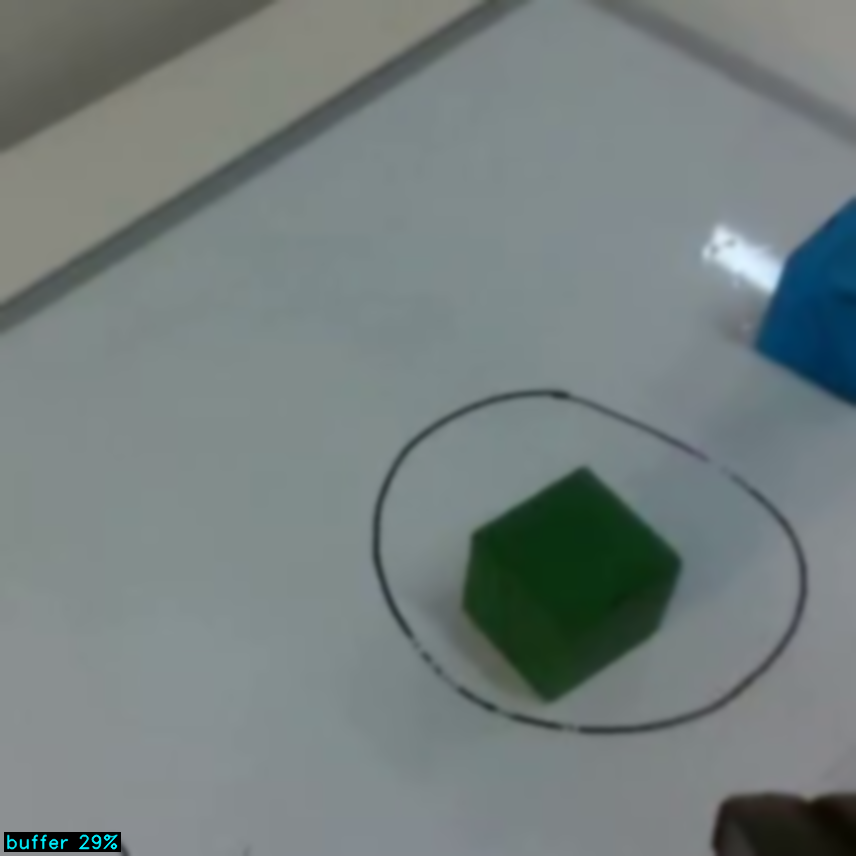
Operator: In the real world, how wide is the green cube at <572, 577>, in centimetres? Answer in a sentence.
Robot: A grasp on the green cube at <572, 577> requires a jaw opening of about 6.9 cm.
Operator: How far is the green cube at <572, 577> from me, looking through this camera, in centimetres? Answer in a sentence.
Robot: Seen from the camera, the green cube at <572, 577> lies at a depth of 45.6 cm.
